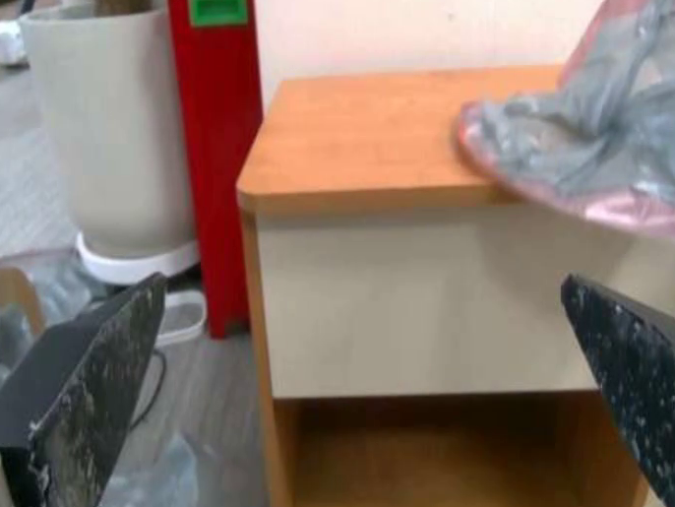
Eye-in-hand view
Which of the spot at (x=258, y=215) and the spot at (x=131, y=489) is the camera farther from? the spot at (x=131, y=489)
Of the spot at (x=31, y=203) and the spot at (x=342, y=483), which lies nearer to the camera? the spot at (x=342, y=483)
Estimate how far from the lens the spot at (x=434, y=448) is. 0.684 m
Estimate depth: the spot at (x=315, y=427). 0.712 m
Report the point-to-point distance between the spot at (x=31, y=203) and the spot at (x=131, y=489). 1.225 m
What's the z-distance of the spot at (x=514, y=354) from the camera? 0.434 m
